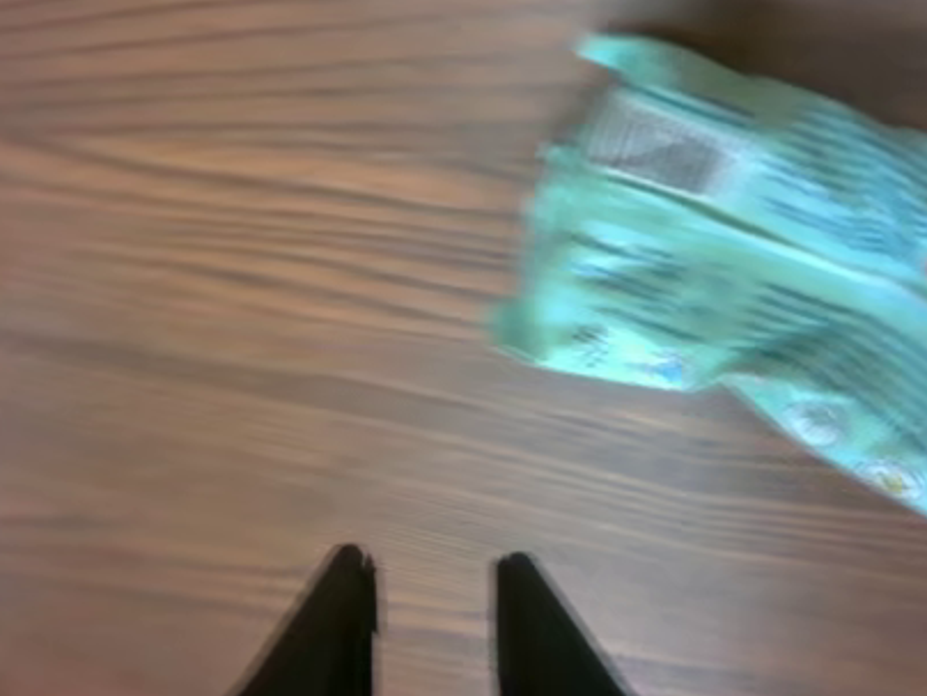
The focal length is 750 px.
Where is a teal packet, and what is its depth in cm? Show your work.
Location: (785, 256)
Opposite edges: (789, 433), (907, 132)
Size in the image = sqrt((907 - 789)^2 + (433 - 132)^2) = 323 px
Physical size: about 6.4 cm
Distance from the camera = focal length * physical size / size in the image = 750 * 6.4 / 323 = 14.9 cm
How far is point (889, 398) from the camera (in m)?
0.15
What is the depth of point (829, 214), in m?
0.14
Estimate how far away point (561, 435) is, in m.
0.21
